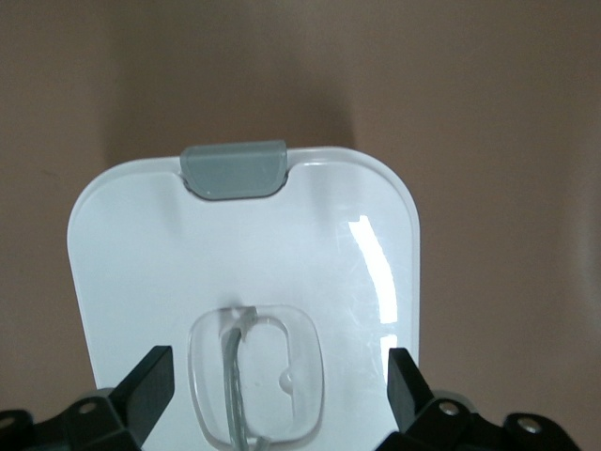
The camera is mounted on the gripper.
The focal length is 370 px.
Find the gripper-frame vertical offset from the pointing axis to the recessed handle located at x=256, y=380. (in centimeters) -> 5.6 down
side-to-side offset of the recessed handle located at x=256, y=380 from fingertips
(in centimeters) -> 2.4 to the left
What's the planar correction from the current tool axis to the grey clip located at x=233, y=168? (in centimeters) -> 3.2 to the left; 9.4 up
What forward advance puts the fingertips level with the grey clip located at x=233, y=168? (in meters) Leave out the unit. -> 0.062
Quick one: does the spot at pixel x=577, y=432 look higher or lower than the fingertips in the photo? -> lower
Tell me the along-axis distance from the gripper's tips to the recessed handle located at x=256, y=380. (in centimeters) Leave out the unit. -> 9.6
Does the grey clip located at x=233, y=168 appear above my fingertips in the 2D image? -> yes
